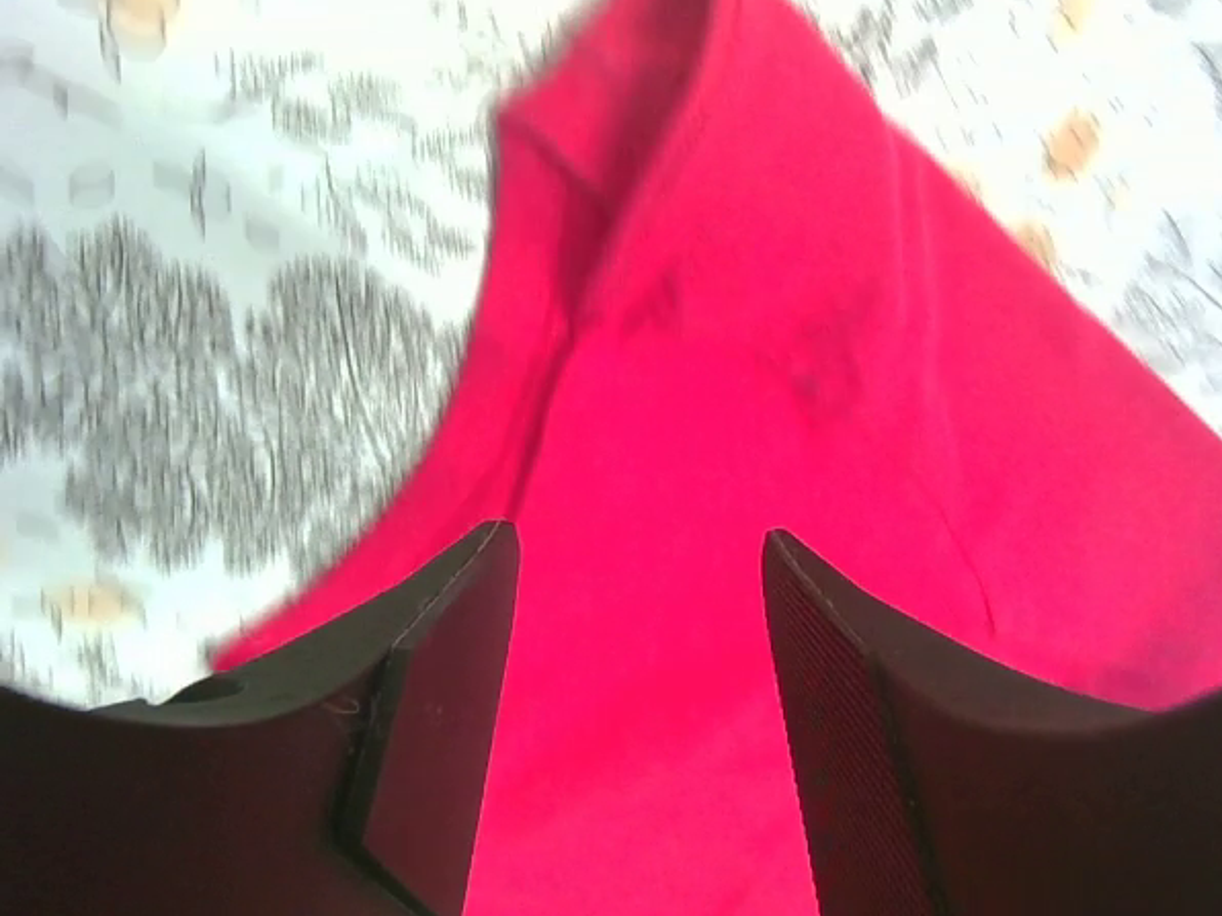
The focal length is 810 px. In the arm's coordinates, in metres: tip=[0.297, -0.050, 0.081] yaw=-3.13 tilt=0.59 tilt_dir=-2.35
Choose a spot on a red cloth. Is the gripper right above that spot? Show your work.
Red cloth: pixel (753, 322)
Where the gripper would land: (527, 414)
Offset right in the image: about 0.059 m
Offset up in the image: about 0.018 m
Image right, in the arm's axes = (cos(yaw), sin(yaw)) = (cos(-3.13), sin(-3.13)) = (-1.000, -0.012)
Image up, in the arm's axes = (-sin(yaw), cos(yaw)) = (0.012, -1.000)
Move = offset right * image right + offset up * image up = 0.059 * (-1.000, -0.012) + 0.018 * (0.012, -1.000) = (-0.059, -0.019) m
New position = tip + move = (0.297, -0.050) + (-0.059, -0.019) = (0.238, -0.069) m
Distance to move = sqrt((-0.059)^2 + (-0.019)^2) = 0.062 m
Lined up (within 0.02 m)? 0.062 >= 0.02, so no
